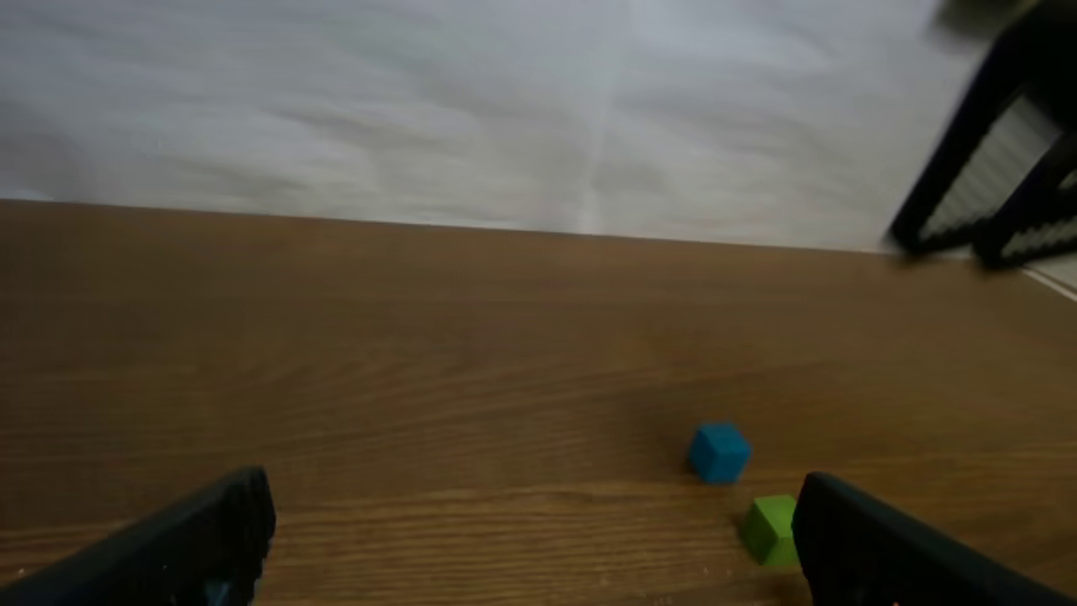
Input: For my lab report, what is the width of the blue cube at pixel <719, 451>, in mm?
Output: 36
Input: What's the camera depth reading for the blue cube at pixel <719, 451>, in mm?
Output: 343
